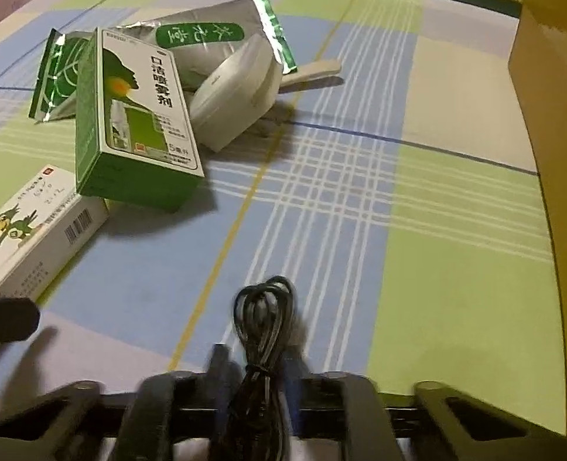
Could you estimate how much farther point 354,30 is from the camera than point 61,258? My estimate is 18.3 centimeters.
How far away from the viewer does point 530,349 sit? It's 17.5 centimeters away.
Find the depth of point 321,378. It's roughly 10.1 centimeters from the lens.
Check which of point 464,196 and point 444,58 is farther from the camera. I'd go with point 444,58.
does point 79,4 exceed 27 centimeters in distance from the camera yes
